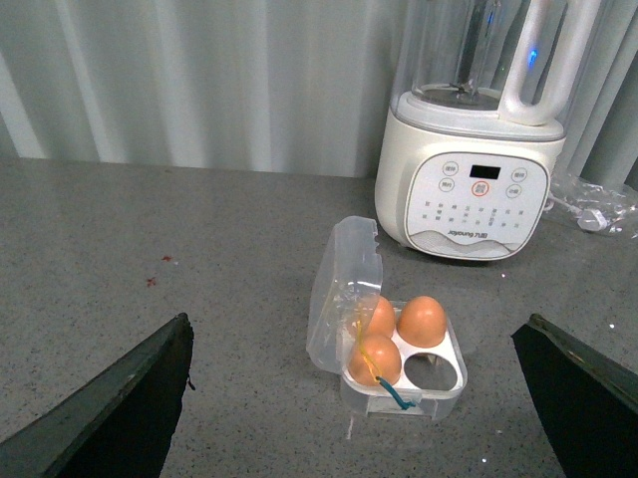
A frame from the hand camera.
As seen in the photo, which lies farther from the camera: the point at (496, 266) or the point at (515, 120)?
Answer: The point at (496, 266).
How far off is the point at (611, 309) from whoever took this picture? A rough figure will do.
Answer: 0.45 m.
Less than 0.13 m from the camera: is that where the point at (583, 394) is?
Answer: Yes.
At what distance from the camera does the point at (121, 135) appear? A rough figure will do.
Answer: 0.72 m.
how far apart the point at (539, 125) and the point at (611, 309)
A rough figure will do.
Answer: 0.23 m.
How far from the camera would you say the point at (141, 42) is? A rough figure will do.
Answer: 0.63 m.
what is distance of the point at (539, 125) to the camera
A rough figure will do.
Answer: 0.44 m.
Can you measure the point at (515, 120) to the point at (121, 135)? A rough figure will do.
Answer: 0.65 m.
